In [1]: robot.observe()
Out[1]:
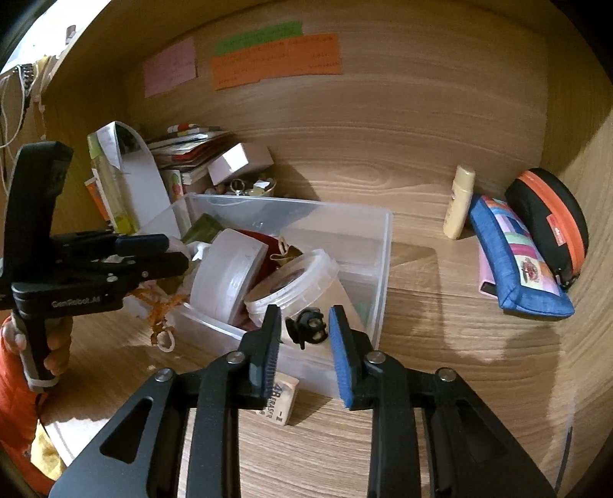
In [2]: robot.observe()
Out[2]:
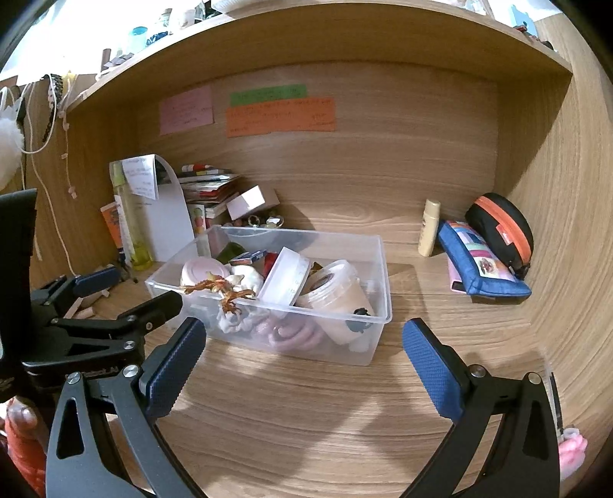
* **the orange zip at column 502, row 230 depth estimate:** 24.3 cm
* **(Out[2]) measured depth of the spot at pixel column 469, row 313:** 25.9 cm
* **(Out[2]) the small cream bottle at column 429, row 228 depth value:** 36.4 cm
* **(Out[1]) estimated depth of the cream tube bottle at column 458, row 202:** 25.4 cm
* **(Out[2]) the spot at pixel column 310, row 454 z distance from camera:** 13.9 cm
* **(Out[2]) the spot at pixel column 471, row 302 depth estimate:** 27.7 cm
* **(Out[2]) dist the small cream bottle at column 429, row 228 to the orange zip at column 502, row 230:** 13.7 cm
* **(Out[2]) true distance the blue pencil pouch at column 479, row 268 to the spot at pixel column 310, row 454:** 28.9 cm
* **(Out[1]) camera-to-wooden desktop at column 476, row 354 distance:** 15.9 cm
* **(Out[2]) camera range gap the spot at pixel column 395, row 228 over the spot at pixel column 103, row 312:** 14.9 cm
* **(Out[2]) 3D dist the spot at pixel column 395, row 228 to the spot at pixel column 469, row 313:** 22.3 cm
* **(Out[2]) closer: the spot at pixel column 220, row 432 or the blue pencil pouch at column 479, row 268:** the spot at pixel column 220, row 432
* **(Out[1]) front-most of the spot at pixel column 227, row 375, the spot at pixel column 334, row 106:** the spot at pixel column 227, row 375
